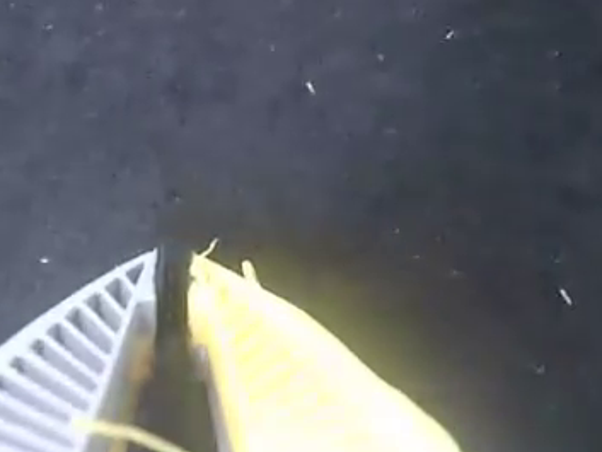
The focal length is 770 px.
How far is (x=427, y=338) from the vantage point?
0.477 feet

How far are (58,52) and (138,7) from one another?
0.056 feet

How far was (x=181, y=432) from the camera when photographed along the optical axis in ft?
0.439

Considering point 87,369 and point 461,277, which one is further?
point 461,277

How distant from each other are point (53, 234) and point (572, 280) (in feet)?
0.312

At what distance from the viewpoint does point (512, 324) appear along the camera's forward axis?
147 mm

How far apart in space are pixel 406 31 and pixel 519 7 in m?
0.022

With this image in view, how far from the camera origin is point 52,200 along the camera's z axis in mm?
138

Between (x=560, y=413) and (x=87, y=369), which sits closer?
(x=87, y=369)

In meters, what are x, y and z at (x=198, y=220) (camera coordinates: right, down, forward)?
(-0.019, -0.001, 0.141)

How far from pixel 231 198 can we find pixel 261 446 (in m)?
0.060

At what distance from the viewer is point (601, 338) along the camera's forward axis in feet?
0.491

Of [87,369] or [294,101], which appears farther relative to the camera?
[294,101]

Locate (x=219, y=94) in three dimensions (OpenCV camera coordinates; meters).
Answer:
(-0.015, -0.024, 0.142)

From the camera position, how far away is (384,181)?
145 millimetres

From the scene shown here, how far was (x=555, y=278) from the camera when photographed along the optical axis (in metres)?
0.149

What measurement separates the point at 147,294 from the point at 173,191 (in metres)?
0.028

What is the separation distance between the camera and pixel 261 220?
14.2 centimetres

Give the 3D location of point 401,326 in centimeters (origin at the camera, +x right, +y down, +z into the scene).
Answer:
(1.8, 1.8, 14.5)

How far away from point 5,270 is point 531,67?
10.4 centimetres

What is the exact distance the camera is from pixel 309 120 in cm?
14.4
